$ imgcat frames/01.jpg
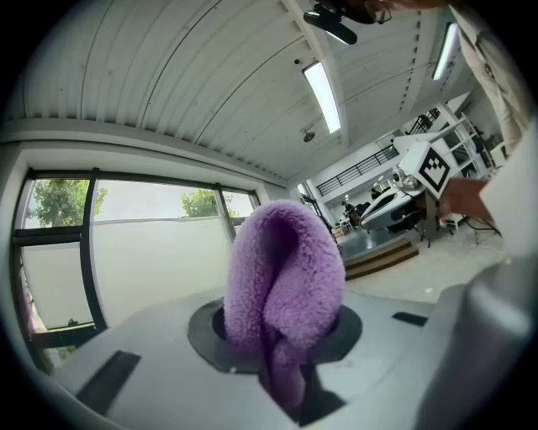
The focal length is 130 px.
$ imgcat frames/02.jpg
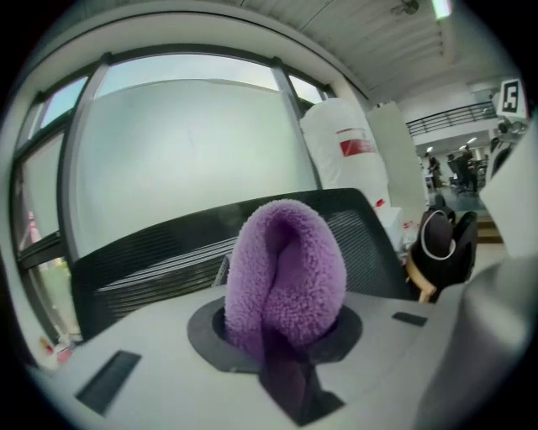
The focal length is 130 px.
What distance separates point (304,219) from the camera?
about 0.07 m

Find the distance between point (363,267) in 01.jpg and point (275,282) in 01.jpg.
about 3.52 m

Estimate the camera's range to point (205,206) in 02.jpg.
about 0.65 m

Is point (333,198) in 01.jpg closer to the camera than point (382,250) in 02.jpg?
no

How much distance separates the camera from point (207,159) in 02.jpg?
about 0.66 m

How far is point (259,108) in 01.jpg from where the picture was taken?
about 1.34 m

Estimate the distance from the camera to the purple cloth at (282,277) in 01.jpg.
about 0.06 m

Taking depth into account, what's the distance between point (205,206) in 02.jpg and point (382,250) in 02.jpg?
about 0.74 m

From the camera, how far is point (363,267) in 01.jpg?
about 2.52 m

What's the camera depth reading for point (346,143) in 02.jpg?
about 0.39 m

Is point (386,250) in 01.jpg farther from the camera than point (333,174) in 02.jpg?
yes

